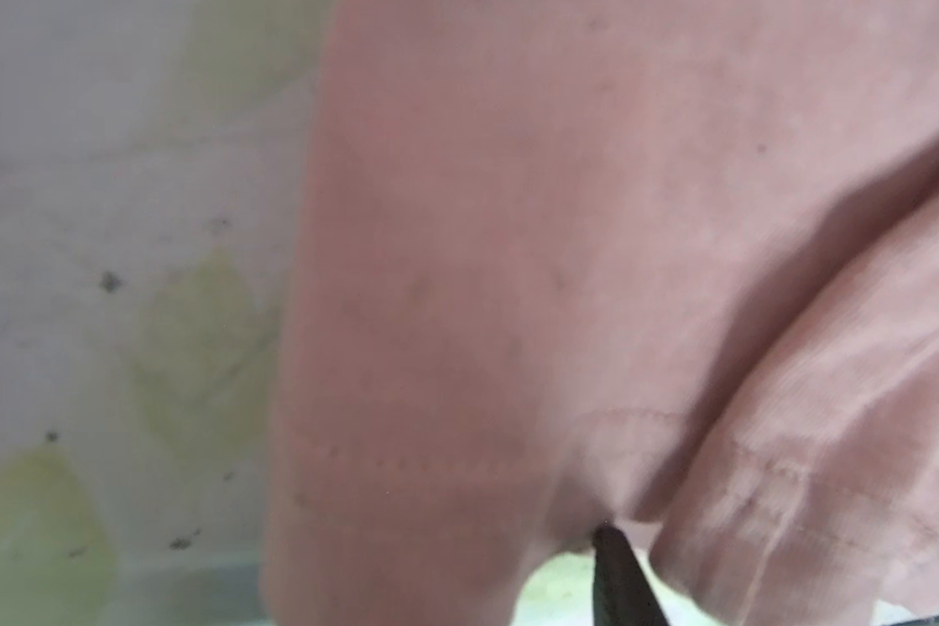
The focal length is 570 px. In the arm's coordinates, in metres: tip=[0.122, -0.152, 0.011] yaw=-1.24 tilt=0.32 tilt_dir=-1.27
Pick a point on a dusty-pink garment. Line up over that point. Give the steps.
Dusty-pink garment: at (832, 237)
Where the gripper would land: (526, 540)
Error right in the picture ~ 0.037 m
Error up in the picture ~ 0.056 m
Picture right, in the arm's axes = (cos(yaw), sin(yaw)) = (cos(-1.24), sin(-1.24)) = (0.325, -0.946)
Picture up, in the arm's axes = (-sin(yaw), cos(yaw)) = (0.946, 0.325)
Move = error right * picture right + error up * picture up = 0.037 * (0.325, -0.946) + 0.056 * (0.946, 0.325) = (0.065, -0.017) m
Target = tip + move = (0.122, -0.152) + (0.065, -0.017) = (0.187, -0.169) m
Distance to move = sqrt(0.065**2 + (-0.017)**2) = 0.067 m
Lined up to begin with (within 0.02 m)? 0.067 >= 0.02, so no
